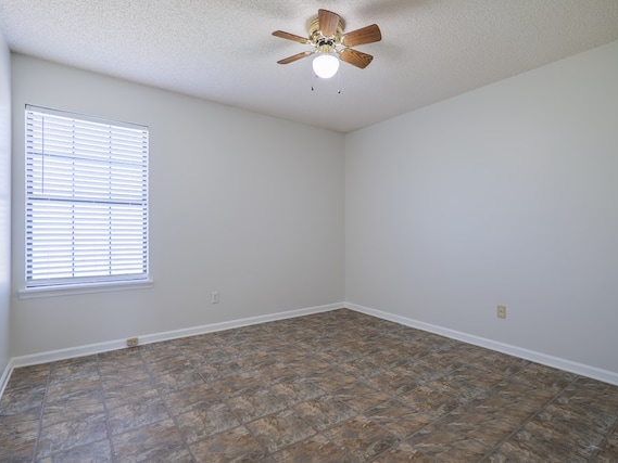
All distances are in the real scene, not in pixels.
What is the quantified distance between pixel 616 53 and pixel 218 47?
2.99 metres

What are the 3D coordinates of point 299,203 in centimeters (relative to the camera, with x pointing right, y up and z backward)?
(-13, 37, -449)

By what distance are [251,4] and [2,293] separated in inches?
104

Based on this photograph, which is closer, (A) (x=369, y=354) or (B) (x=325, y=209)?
(A) (x=369, y=354)

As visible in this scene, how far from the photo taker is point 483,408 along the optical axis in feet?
7.22

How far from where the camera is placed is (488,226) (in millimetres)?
3300

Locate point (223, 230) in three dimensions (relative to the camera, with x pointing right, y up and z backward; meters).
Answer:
(-0.97, 0.01, -3.86)

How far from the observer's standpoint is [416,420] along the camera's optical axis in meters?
2.07

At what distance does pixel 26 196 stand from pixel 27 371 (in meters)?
1.41

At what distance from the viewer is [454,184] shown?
11.8 feet

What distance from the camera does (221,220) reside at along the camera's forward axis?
384 centimetres

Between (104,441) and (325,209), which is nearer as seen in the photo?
(104,441)

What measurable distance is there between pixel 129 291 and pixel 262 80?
7.80ft

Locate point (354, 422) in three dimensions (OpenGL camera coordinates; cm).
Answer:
(28, -115, -205)

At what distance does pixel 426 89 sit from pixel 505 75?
2.26ft

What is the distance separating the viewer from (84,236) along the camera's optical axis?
3071mm

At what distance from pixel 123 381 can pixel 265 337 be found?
1.39 m

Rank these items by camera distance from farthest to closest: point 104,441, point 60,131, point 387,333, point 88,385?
point 387,333
point 60,131
point 88,385
point 104,441

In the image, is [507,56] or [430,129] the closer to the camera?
[507,56]

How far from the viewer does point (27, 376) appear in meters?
2.63

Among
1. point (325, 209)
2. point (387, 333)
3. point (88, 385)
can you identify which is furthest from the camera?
point (325, 209)

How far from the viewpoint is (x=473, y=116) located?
11.2ft

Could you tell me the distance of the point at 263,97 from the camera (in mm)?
3621
